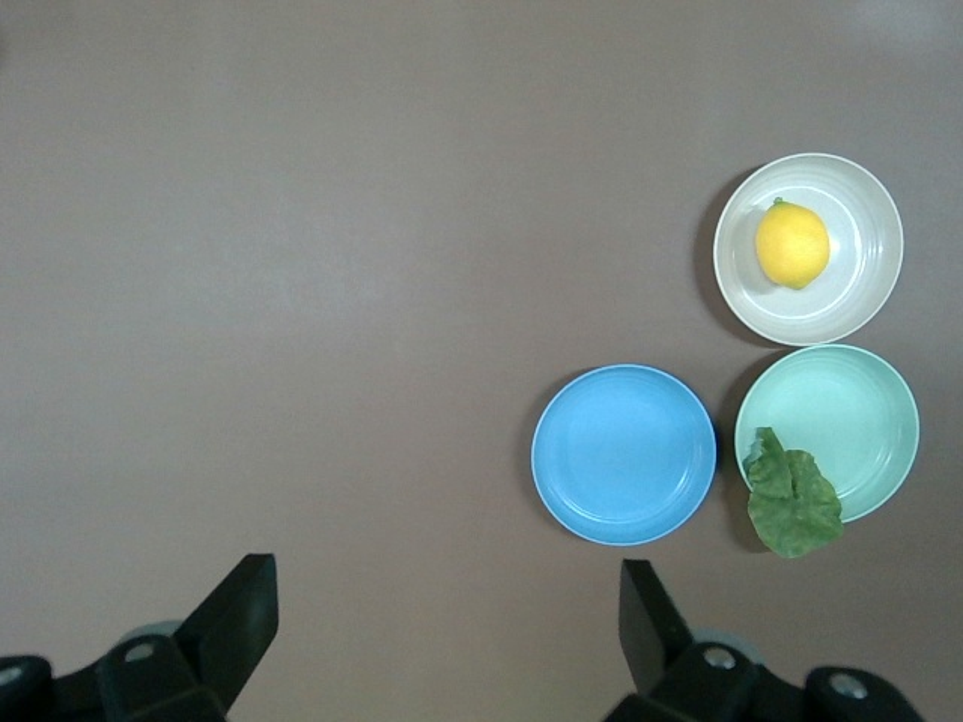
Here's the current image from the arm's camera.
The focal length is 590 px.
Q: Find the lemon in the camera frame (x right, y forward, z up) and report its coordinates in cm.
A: 30.0, 57.1, 12.9
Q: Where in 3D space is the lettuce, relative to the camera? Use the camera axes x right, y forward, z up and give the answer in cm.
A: 32.0, 60.3, -14.3
